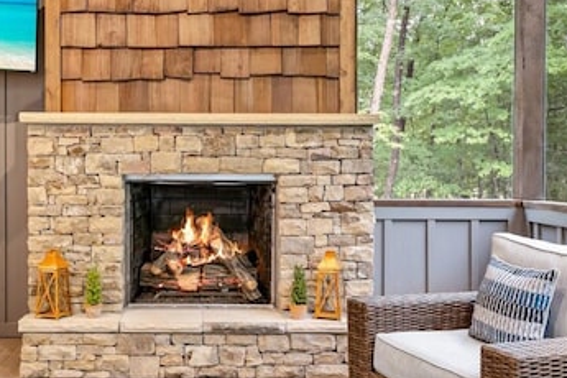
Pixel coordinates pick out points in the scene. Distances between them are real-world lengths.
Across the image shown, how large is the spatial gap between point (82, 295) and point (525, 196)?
3052 mm

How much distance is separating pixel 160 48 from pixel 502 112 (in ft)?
8.17

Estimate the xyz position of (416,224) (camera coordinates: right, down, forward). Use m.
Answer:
(0.91, 0.24, 5.34)

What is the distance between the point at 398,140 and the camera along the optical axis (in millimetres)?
5391

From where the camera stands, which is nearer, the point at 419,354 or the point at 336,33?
the point at 419,354

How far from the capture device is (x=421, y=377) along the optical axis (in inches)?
122

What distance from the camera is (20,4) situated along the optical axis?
434cm

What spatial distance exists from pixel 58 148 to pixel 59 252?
60 centimetres

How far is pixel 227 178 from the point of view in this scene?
4.36 m

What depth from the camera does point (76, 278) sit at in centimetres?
422

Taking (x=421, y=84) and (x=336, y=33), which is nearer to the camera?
(x=336, y=33)

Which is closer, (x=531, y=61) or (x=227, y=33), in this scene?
(x=227, y=33)

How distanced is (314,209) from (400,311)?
1.11 meters

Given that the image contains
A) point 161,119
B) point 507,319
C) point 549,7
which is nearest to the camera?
point 507,319

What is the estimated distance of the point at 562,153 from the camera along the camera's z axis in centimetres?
513

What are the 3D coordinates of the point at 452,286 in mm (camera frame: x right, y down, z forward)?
(1153, 670, 5365)

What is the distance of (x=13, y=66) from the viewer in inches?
174

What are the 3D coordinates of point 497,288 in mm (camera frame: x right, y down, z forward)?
(869, 406, 3221)

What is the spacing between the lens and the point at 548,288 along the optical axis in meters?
3.03

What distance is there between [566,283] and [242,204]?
83.0 inches

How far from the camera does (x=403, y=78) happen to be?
534cm

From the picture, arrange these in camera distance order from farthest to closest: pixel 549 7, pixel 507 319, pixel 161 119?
1. pixel 549 7
2. pixel 161 119
3. pixel 507 319

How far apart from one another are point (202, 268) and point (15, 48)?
5.86 feet
